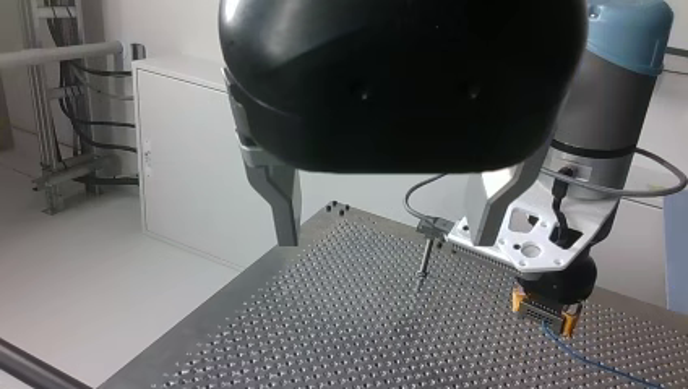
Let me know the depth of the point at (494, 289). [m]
0.849 m

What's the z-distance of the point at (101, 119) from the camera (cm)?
219.4 cm

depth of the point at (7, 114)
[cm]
233.0 cm

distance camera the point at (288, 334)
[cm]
67.2 cm

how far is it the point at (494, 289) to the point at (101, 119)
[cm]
197.9 cm

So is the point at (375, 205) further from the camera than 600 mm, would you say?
Yes

